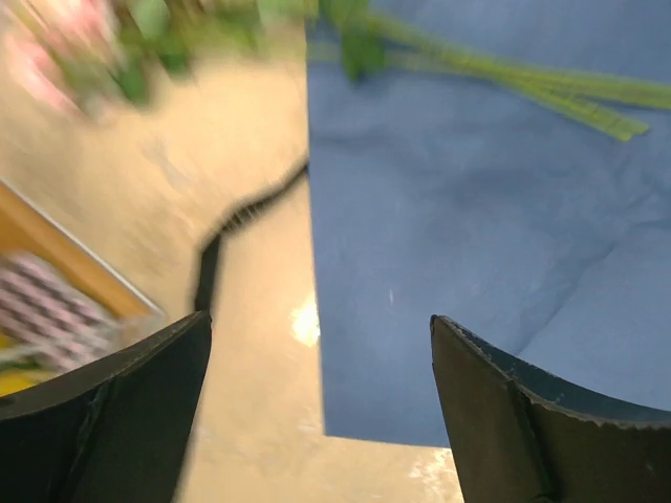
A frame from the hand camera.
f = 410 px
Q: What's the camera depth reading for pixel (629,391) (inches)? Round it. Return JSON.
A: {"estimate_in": 12}
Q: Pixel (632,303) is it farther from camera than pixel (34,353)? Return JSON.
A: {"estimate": false}
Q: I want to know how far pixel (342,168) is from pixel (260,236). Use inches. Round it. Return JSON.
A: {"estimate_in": 4}
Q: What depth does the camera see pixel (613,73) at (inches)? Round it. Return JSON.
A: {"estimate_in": 12}
